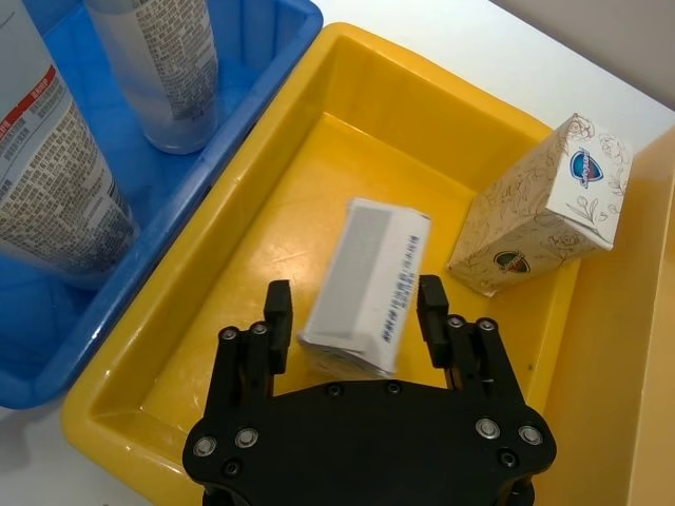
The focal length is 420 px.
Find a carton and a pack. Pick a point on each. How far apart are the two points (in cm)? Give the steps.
Carton: pixel (543, 216), depth ≈ 18.0 cm
Pack: pixel (369, 276), depth ≈ 16.2 cm
Offset across the image ≈ 8.1 cm
Depth offset = 18.0 - 16.2 = 1.8 cm
Total distance = √(offset across the image² + depth offset²) = √(8.1² + 1.8²) = 8.3 cm
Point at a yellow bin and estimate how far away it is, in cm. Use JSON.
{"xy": [348, 158], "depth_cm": 27.6}
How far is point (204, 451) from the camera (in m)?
0.106
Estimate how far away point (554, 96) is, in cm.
33.1
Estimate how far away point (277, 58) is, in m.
0.212
